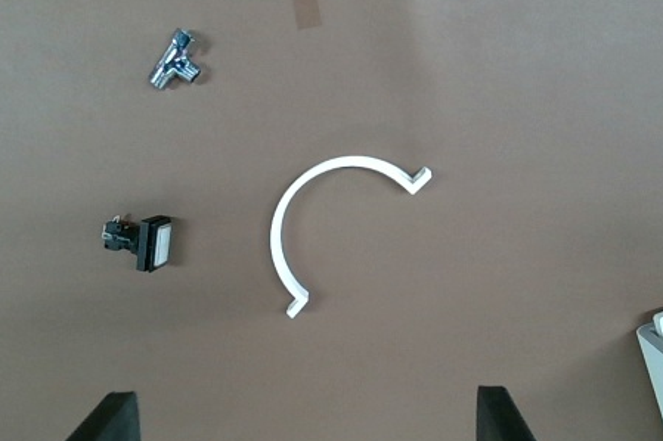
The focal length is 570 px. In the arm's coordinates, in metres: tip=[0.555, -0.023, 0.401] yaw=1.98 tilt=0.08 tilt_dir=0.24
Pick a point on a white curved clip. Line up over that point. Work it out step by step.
White curved clip: pixel (412, 185)
Spot straight below the gripper: (342, 179)
Offset right in the image ≈ 0.068 m
Offset up in the image ≈ -0.004 m
Image right, in the arm's axes = (cos(yaw), sin(yaw)) = (cos(1.98), sin(1.98)) = (-0.398, 0.917)
Image up, in the arm's axes = (-sin(yaw), cos(yaw)) = (-0.917, -0.398)
Move = offset right × image right + offset up × image up = 0.068 × (-0.398, 0.917) + (-0.004) × (-0.917, -0.398) = (-0.023, 0.064) m
New position = tip + move = (0.555, -0.023) + (-0.023, 0.064) = (0.532, 0.041) m
Length of the move = √((-0.023)² + 0.064²) = 0.068 m
Lined up already (within 0.02 m)? 0.068 ≥ 0.02, so no
